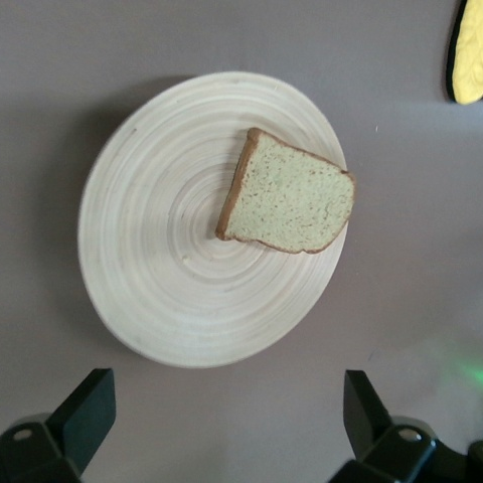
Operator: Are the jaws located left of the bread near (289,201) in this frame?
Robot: yes
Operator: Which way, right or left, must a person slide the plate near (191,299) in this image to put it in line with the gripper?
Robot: right
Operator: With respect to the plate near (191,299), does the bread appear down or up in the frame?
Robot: up
